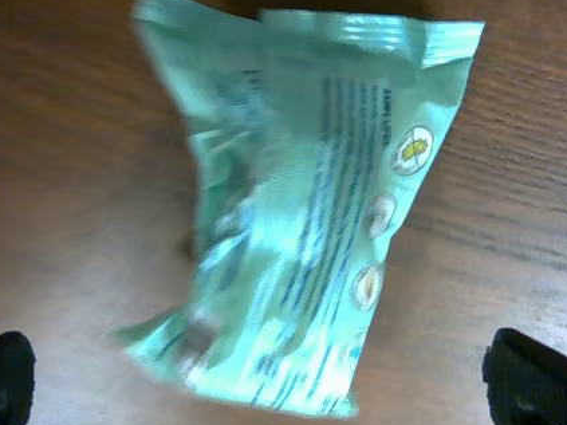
Q1. If you stretched a string from the point at 149,178 straight to the point at 184,148, how long would it be? Report lengths in inches.
A1. approximately 0.6 inches

Q2. How far does the point at 244,4 sit from the point at 220,91? Report lengths in inches.
A2. approximately 1.5 inches

Q3. which of the point at 102,178 and the point at 20,313 does the camera see from farther away
A3. the point at 20,313

Q4. i need the depth for the point at 149,178
Report lengths in inches.
A4. approximately 5.5 inches

Q5. How far is the point at 20,313 away from the point at 102,178? Report lengths in inches.
A5. approximately 2.8 inches

